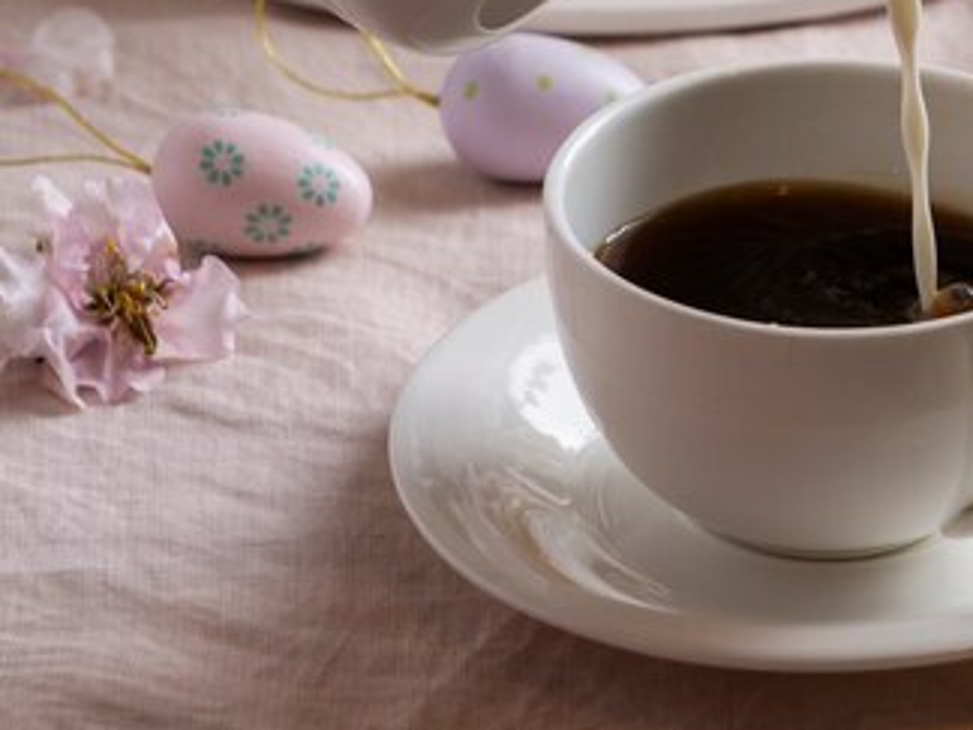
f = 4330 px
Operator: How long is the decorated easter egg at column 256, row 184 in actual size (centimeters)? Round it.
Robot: 4 cm.
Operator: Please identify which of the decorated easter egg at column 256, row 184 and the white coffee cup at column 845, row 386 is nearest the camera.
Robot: The white coffee cup.
